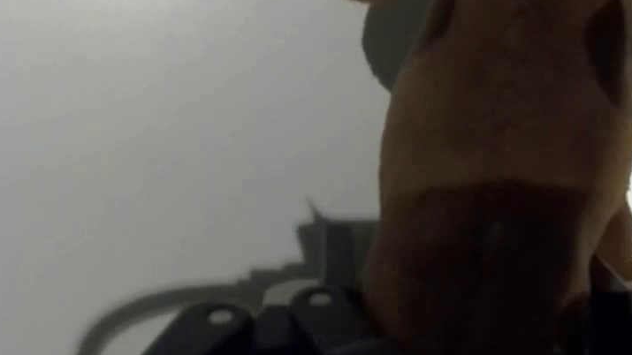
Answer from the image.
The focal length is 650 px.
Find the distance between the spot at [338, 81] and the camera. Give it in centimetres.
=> approx. 18.8cm
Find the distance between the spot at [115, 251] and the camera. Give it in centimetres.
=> approx. 19.6cm
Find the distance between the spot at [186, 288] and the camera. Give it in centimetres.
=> approx. 19.8cm
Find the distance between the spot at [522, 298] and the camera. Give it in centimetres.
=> approx. 11.7cm
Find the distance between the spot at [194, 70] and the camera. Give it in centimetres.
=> approx. 18.6cm
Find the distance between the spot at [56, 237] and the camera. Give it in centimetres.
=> approx. 19.4cm
